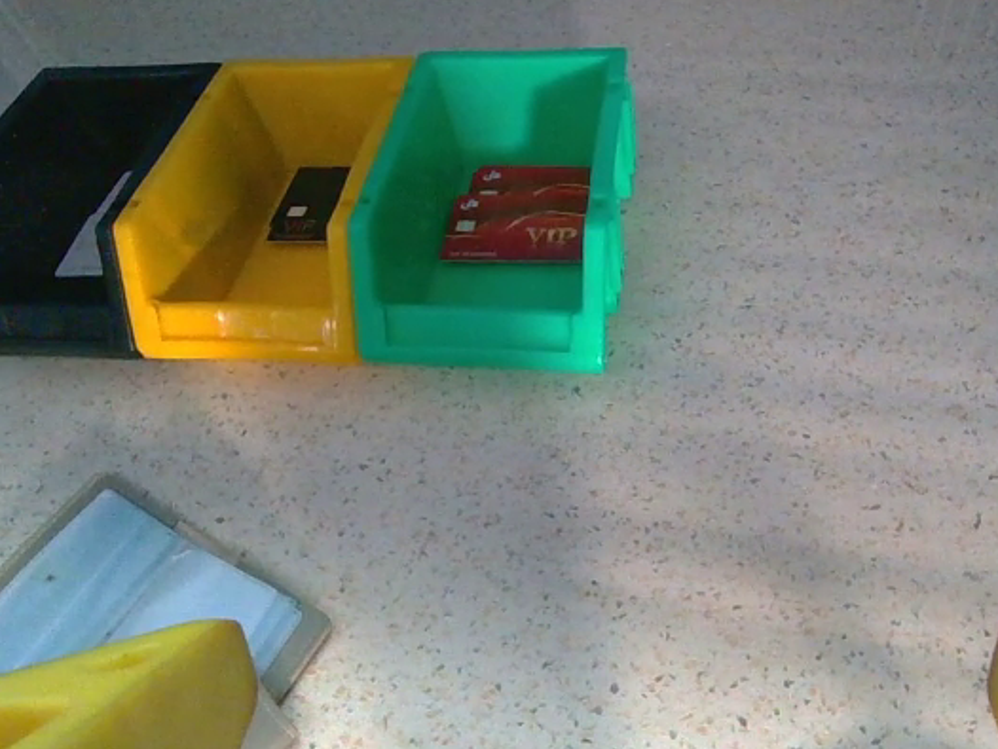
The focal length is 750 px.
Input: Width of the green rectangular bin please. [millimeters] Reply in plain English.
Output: The green rectangular bin: about 122mm.
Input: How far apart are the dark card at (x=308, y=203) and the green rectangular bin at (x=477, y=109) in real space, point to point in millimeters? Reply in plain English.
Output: 123mm or so.
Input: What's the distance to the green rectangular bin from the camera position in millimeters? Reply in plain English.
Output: Depth: 427mm.
